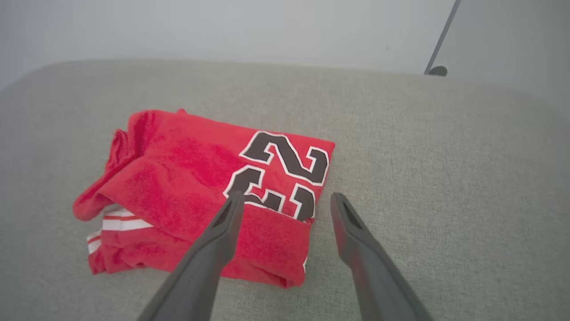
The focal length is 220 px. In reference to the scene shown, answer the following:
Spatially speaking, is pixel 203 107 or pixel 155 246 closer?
pixel 155 246

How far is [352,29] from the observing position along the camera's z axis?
19.41 inches

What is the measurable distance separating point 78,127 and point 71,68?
264mm

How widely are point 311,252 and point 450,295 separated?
0.371ft

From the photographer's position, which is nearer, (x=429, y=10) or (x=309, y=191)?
(x=309, y=191)

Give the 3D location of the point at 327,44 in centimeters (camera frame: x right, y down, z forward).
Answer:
(10.4, -27.8, 53.0)

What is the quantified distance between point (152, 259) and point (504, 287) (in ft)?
0.94

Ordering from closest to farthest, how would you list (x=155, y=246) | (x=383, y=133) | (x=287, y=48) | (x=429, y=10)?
1. (x=155, y=246)
2. (x=383, y=133)
3. (x=429, y=10)
4. (x=287, y=48)

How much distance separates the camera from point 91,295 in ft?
0.62

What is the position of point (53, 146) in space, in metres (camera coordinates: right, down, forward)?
(-0.315, -0.018, 0.290)

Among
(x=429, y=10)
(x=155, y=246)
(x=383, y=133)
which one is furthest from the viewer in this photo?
(x=429, y=10)

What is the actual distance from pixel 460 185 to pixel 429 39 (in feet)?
1.34

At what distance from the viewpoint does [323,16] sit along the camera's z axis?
48.5 centimetres

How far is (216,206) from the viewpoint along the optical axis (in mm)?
176

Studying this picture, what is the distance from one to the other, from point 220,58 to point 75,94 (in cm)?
35.4

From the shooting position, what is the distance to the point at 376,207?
211mm

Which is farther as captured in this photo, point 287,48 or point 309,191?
point 287,48

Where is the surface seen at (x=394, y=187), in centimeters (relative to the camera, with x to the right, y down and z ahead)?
(11.2, 2.9, 22.2)

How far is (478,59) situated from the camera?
19.73 inches

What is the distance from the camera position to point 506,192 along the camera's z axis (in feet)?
0.71

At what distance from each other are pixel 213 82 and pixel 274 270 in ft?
0.97

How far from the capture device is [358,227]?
0.286 ft

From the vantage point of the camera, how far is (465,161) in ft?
0.79
